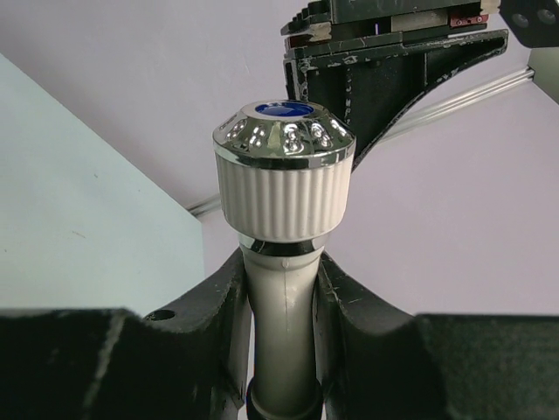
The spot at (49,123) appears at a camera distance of 22.6 in.
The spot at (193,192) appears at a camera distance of 38.0 in.
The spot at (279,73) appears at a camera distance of 28.8 in.
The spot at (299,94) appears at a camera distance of 6.8 in.
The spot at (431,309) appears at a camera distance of 25.9 in.
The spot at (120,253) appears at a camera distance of 24.7 in.
